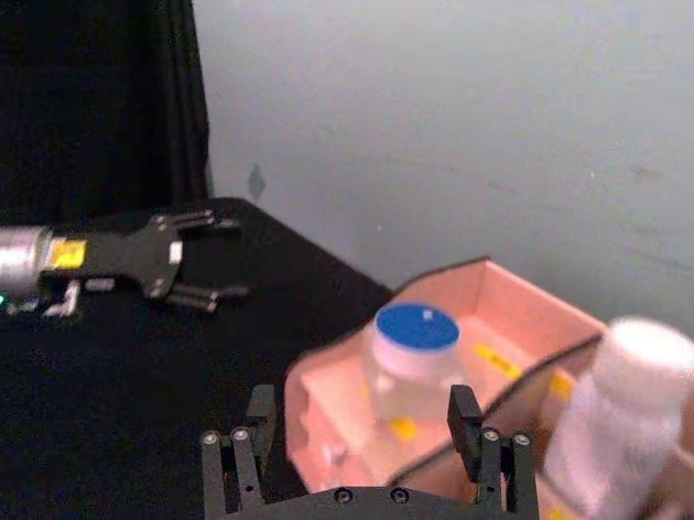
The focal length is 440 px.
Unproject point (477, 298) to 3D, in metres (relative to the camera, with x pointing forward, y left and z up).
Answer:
(0.379, -0.114, -0.033)

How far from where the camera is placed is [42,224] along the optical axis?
0.848 meters

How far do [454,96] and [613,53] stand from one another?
0.145m

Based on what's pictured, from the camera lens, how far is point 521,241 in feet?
1.357

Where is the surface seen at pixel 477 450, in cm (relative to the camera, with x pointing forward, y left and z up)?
(13.6, -4.1, -6.0)

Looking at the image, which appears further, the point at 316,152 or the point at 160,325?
the point at 316,152

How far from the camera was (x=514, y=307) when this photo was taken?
0.346 m

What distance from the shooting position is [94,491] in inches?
12.10

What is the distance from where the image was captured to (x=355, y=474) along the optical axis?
10.54 inches

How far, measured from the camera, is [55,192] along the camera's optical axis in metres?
0.843

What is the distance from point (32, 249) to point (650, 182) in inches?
17.85

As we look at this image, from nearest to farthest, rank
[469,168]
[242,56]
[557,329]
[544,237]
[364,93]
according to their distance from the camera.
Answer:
[557,329] < [544,237] < [469,168] < [364,93] < [242,56]

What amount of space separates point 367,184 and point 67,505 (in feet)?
1.457

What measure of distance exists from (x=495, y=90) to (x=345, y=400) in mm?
302

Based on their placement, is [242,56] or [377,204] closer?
[377,204]

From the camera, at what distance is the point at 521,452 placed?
13.0 cm

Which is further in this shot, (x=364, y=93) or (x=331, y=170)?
(x=331, y=170)

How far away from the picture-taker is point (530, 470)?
0.123 meters

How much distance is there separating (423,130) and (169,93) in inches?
24.64

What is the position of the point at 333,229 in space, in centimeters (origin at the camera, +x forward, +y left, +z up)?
(66.2, 2.1, 4.6)

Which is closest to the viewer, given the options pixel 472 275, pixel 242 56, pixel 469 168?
pixel 472 275

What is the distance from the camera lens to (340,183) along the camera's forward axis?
0.617 metres

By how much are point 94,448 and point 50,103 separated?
71.3 centimetres
